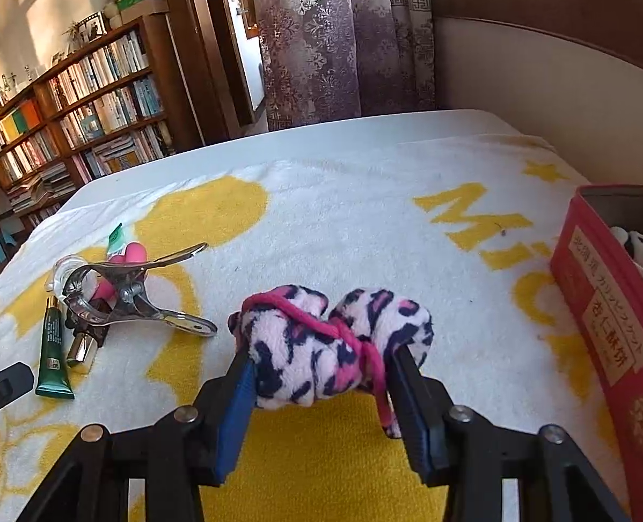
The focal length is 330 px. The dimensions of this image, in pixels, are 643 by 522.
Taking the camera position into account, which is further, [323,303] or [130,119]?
[130,119]

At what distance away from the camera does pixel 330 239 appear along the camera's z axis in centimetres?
24.8

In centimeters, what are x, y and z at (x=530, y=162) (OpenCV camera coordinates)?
(23.0, -11.0, 30.0)

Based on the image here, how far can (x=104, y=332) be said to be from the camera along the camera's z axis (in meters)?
0.201

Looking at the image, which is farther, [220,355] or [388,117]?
[388,117]

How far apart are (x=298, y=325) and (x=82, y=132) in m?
1.972

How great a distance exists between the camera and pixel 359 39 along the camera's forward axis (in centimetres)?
64.5

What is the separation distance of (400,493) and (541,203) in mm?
257

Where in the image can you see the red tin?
(619,346)

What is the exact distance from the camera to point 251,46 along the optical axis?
9.153 feet

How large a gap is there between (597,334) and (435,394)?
0.400 feet

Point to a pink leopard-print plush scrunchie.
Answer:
(334, 335)

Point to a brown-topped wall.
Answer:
[597,78]

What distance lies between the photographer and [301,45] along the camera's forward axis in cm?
59.7

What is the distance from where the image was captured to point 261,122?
2868 millimetres

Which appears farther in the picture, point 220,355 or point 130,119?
point 130,119

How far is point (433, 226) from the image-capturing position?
239 millimetres

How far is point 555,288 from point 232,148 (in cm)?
45.6

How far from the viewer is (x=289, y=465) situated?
0.125 meters

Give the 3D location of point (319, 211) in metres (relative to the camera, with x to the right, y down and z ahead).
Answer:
(-0.002, -0.043, 0.281)

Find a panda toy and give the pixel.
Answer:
[640, 244]
